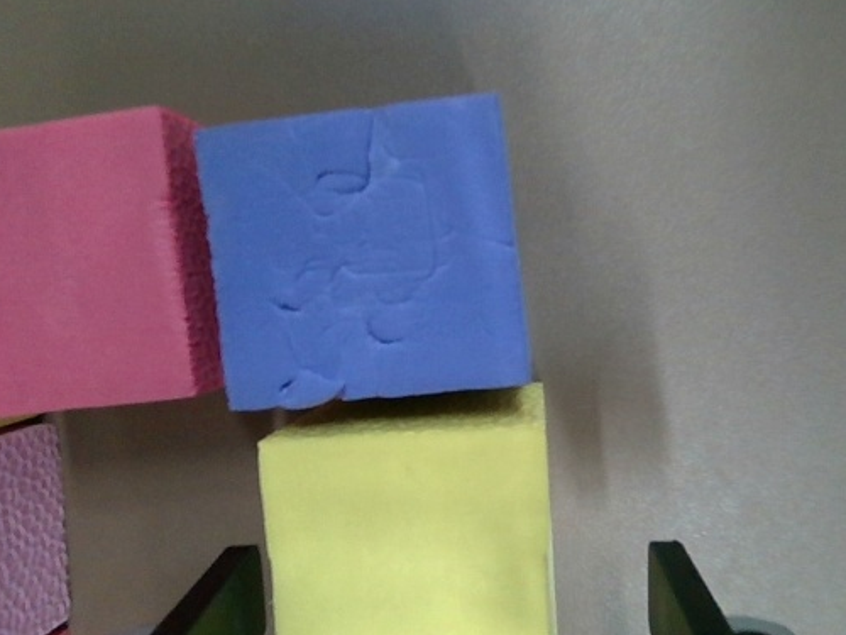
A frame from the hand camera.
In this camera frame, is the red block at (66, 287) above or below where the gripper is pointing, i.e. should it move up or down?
up
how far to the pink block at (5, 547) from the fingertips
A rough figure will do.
12 centimetres
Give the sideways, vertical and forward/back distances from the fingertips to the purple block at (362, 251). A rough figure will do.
left by 2 centimetres / up by 8 centimetres / back by 2 centimetres
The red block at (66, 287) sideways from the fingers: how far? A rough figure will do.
left by 8 centimetres
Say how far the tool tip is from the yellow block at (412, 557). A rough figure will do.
3 centimetres
